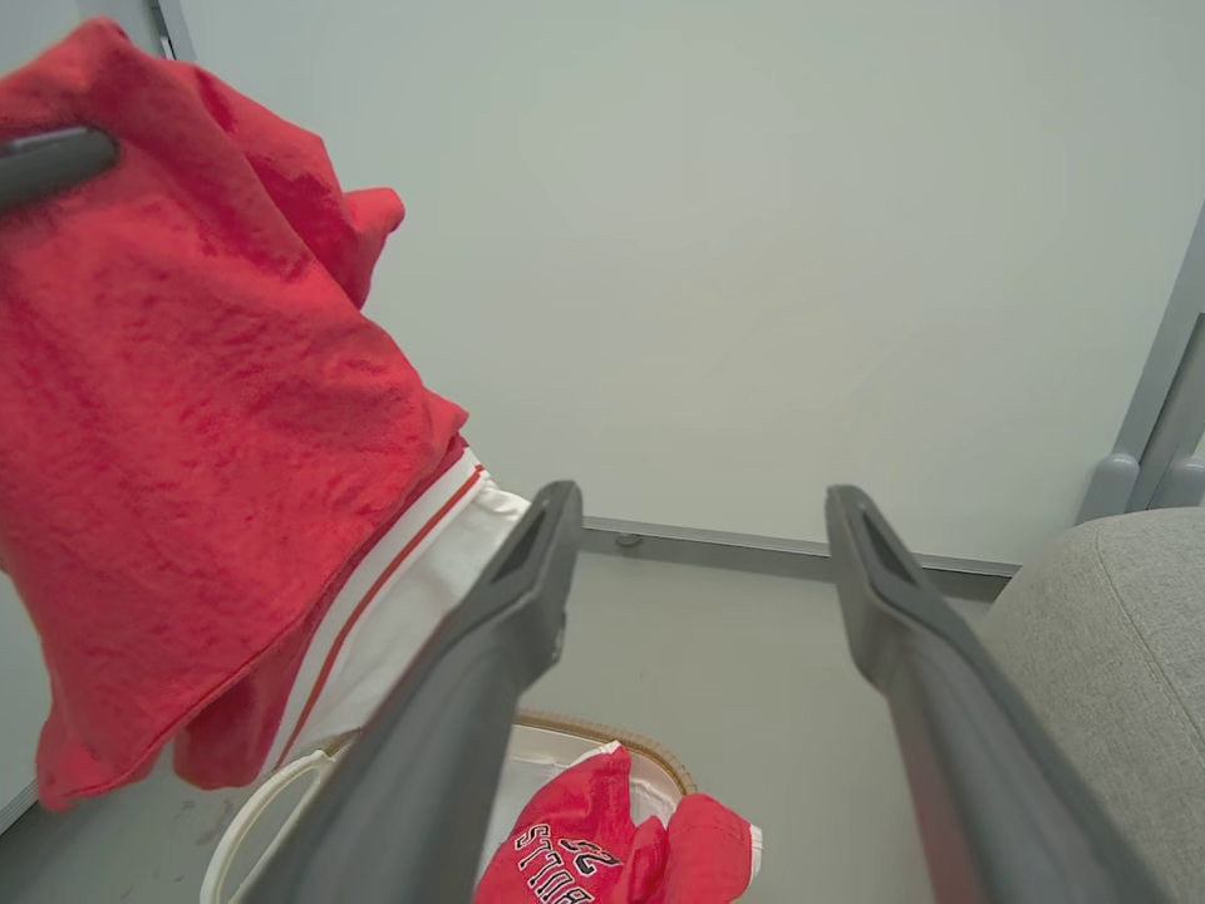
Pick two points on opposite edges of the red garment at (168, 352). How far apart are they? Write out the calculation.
Physical size ≈ 20.0 cm
Edge pixels: (60, 44), (287, 689)
Size in pixels = √((287 − 60)² + (689 − 44)²) = 684 px
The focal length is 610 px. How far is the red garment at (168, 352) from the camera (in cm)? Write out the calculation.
Depth = focal length × physical size / size in pixels = 610 × 20.0 / 684 = 17.8 cm
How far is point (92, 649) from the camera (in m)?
0.17
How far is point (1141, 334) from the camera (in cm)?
54.6
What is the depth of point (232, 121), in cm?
18.8
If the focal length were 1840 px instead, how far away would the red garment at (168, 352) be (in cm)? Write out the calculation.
Depth = focal length × physical size / size in pixels = 1840 × 20.0 / 684 = 53.8 cm
